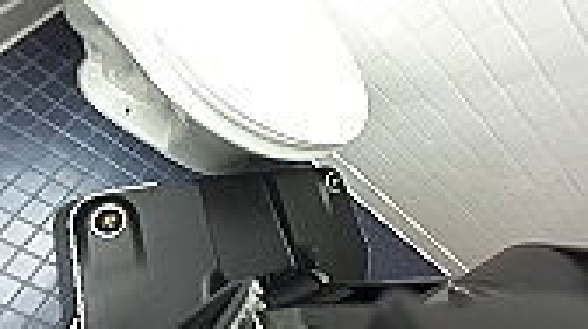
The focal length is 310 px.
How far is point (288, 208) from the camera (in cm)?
74.5
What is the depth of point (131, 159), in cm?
84.5
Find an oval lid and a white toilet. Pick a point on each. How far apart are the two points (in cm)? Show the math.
Oval lid: pixel (257, 50), depth ≈ 58.6 cm
White toilet: pixel (222, 78), depth ≈ 51.4 cm
Gap in the image plane ≈ 8.9 cm
Depth gap = 58.6 − 51.4 = 7.2 cm
Distance = √(gap in the image plane² + depth gap²) = √(8.9² + 7.2²) = 11.4 cm
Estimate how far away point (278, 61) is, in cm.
60.8
